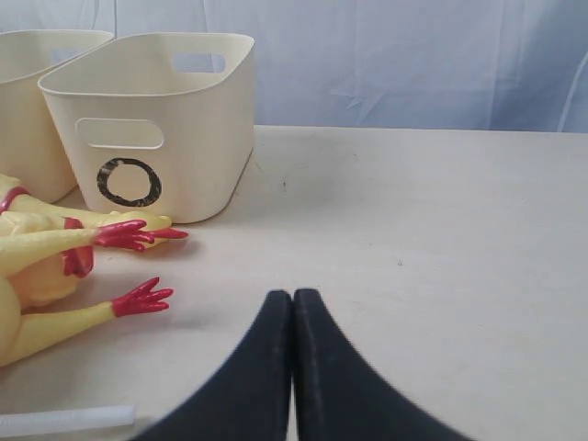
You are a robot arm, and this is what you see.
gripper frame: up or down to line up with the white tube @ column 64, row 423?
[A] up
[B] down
B
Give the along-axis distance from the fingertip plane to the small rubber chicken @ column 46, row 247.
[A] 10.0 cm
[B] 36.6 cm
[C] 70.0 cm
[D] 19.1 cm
D
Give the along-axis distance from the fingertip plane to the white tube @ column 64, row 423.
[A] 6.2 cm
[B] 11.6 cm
B
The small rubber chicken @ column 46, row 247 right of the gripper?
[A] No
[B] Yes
A
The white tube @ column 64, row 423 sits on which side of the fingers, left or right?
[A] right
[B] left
B
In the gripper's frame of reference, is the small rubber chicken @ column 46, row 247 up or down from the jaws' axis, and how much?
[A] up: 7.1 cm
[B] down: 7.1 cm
B
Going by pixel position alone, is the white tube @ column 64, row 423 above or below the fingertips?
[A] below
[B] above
A
